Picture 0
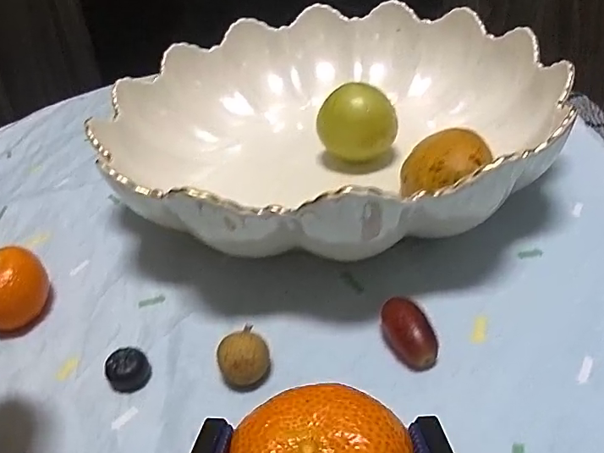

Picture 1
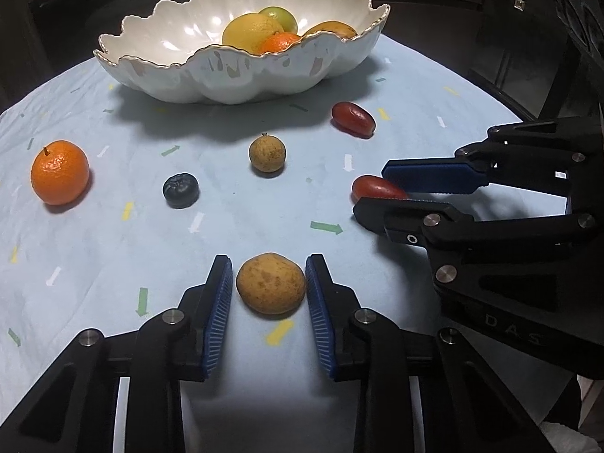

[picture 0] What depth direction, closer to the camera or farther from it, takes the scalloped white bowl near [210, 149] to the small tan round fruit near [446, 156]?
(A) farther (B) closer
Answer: (B) closer
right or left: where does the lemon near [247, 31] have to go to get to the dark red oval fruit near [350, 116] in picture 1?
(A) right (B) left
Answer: (A) right
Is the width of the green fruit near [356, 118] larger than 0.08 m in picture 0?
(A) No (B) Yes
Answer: (A) No
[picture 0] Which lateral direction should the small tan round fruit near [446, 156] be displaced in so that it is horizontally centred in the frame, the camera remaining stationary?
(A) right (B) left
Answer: (B) left
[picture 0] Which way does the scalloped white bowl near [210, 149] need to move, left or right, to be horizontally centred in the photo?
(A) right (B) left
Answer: (A) right
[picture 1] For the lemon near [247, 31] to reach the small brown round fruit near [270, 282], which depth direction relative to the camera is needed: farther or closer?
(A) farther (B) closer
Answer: (B) closer
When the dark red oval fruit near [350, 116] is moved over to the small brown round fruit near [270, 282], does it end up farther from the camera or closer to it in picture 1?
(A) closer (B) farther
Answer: (A) closer
